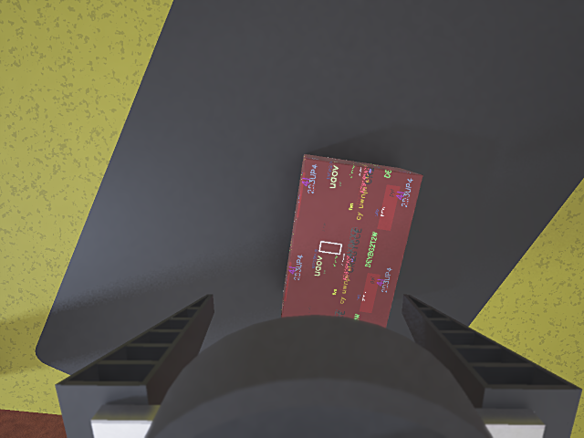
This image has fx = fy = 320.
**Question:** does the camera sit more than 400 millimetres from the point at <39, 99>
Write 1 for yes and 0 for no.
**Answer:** 0

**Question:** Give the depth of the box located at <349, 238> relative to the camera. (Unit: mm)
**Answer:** 236

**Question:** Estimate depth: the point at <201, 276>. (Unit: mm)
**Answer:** 305

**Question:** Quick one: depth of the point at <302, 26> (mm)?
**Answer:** 251

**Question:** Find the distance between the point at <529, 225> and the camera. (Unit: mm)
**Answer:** 288

